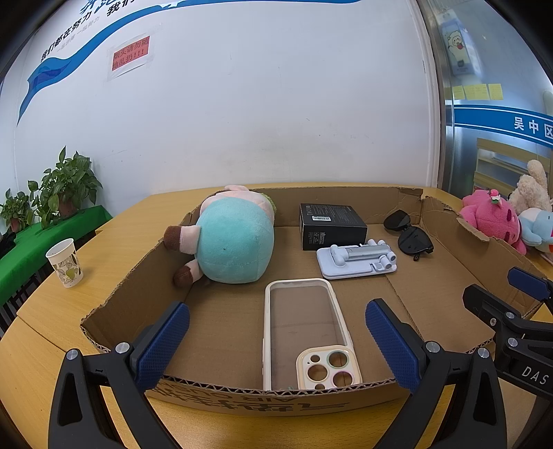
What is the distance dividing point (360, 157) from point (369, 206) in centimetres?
49.5

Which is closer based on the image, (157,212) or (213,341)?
(213,341)

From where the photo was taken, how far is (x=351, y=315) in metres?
0.200

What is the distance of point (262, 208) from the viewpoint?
281mm

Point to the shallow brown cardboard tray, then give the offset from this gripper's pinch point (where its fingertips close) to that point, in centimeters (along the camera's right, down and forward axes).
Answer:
(276, 397), offset (0.0, 4.5, -4.5)

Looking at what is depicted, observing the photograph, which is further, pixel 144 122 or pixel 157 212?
pixel 144 122

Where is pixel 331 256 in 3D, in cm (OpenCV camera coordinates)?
(7.5, 2.3, 28.1)

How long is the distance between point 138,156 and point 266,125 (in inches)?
22.64

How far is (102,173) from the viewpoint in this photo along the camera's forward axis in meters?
0.760

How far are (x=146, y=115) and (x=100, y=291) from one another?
79.3 centimetres

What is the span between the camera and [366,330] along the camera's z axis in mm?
180

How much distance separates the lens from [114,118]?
0.646 m

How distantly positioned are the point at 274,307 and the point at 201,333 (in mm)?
81

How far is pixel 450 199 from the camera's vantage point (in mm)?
624

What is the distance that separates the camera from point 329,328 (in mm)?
187

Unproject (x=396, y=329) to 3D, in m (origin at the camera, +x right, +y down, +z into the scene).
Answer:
(0.051, 0.038, 0.073)

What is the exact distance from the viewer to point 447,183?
0.772m

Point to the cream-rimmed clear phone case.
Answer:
[304, 331]

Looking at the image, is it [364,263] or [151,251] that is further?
[364,263]
